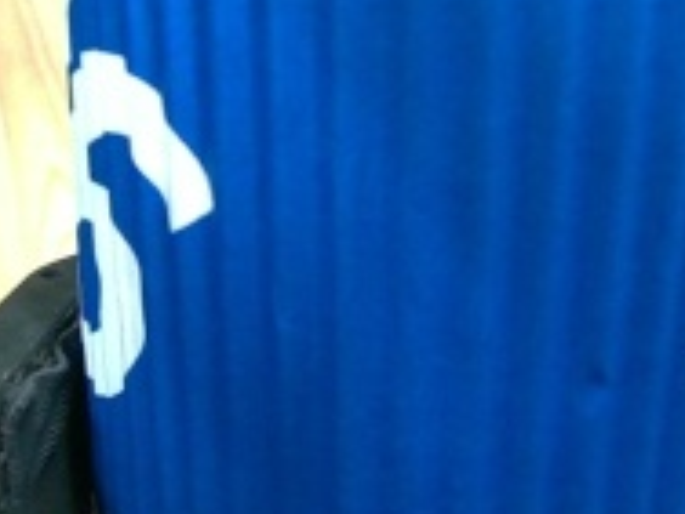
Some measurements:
Pixel column 362, row 318 is how far from the camera, in inches? Tell me briefly. -> Around 2.0 inches.
Distance from camera to the spot located at column 449, row 246: does it exceed 3 inches? Write 1 for yes and 0 for no. -> 0
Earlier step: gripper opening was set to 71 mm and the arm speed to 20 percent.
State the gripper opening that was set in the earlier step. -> The gripper opening was set to 71 mm.
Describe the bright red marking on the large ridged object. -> The marking on the ridged object is white, not red.
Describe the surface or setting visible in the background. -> A pale, light-wood-like surface shows at the upper left edge.
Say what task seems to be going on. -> The camera is very close to a ridged object, perhaps to grasp or inspect it, but the exact task isn't clear.
